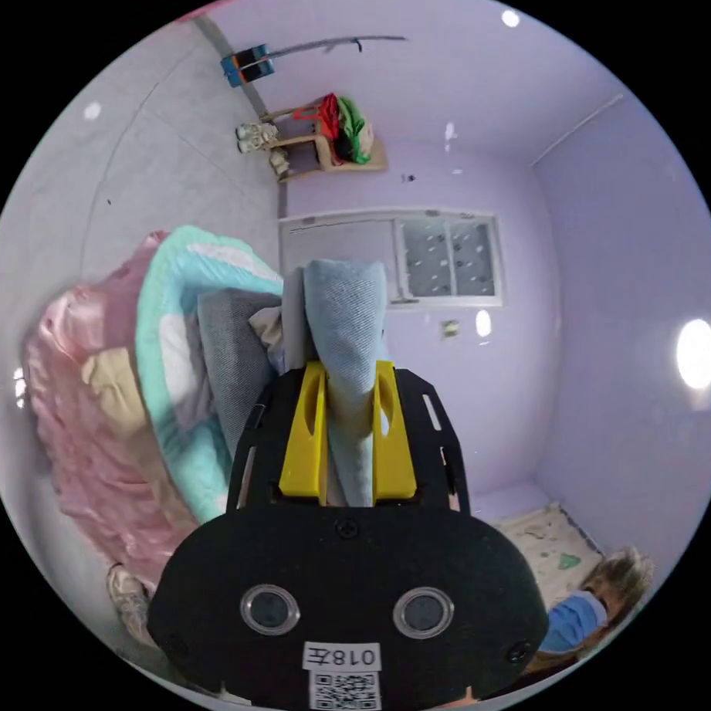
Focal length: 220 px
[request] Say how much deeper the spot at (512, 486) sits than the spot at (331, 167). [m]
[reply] ~0.63 meters
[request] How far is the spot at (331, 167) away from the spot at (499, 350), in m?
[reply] ~2.70 meters
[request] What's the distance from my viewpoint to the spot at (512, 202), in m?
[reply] ~1.84 meters
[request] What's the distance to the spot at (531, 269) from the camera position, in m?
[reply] ~1.98 meters
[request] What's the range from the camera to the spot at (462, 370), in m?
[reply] ~2.17 meters
